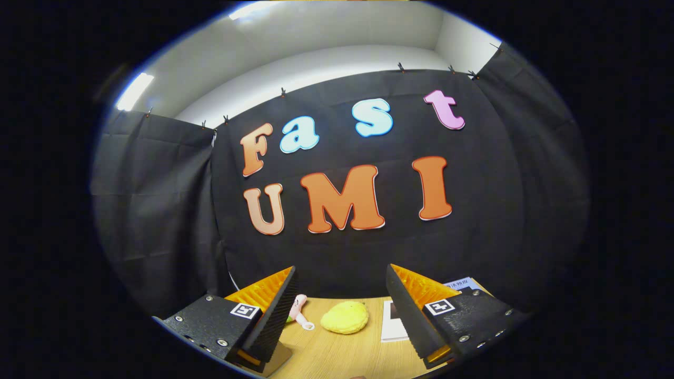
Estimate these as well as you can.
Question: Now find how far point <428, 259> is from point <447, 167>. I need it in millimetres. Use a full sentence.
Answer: Taking depth into account, point <447, 167> and point <428, 259> are 531 millimetres apart.

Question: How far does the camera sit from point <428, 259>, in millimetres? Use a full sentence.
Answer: The range from the camera to point <428, 259> is 726 millimetres.

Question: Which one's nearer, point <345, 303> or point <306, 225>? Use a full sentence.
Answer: In the comparison between point <345, 303> and point <306, 225>, the closer to the camera is point <345, 303>.

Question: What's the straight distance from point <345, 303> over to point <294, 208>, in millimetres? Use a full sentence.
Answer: Between point <345, 303> and point <294, 208>, the distance is 610 millimetres.

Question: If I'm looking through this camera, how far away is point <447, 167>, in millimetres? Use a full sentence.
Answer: The distance between the lens and point <447, 167> is 719 millimetres.

